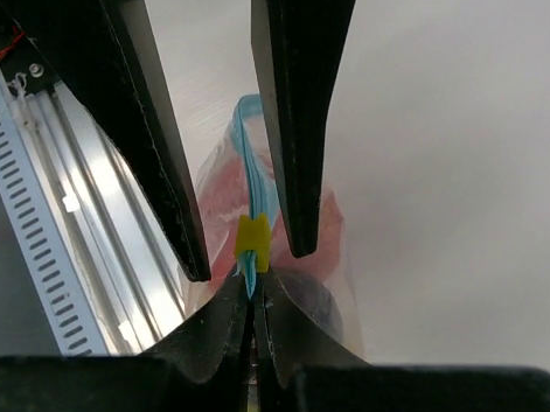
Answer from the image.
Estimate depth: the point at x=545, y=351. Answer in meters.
About 0.357 meters from the camera.
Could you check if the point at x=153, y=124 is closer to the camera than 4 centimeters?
No
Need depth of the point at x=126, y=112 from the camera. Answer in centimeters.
About 8.4 centimeters.
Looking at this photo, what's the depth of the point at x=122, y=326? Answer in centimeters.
Somewhere near 39.0 centimeters.
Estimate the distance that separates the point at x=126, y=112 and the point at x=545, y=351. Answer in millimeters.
They're about 385 millimeters apart.
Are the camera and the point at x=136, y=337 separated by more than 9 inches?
Yes
